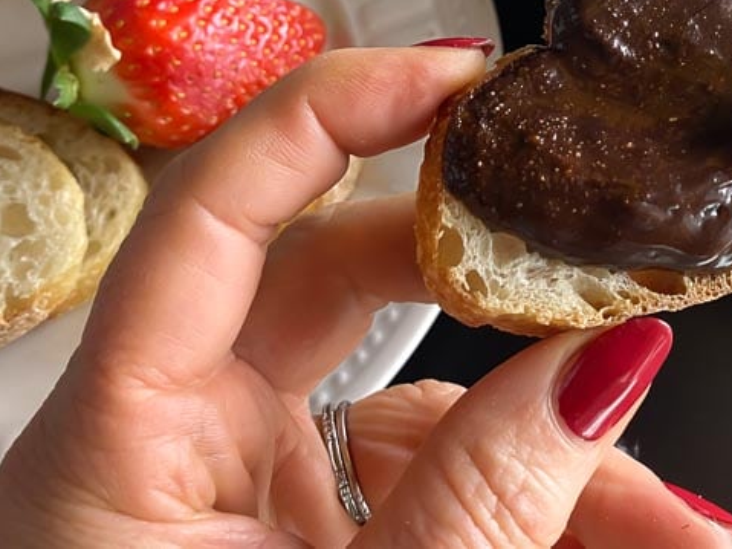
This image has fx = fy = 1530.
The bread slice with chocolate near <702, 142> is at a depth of 0.206 m.
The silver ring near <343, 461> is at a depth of 0.256 m.
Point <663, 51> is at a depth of 0.209 m.
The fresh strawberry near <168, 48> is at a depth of 0.300 m.
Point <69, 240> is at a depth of 0.289 m.
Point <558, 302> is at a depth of 0.216 m.
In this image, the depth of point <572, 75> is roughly 0.211 m.
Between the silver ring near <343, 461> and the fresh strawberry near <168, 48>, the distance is 0.092 m.
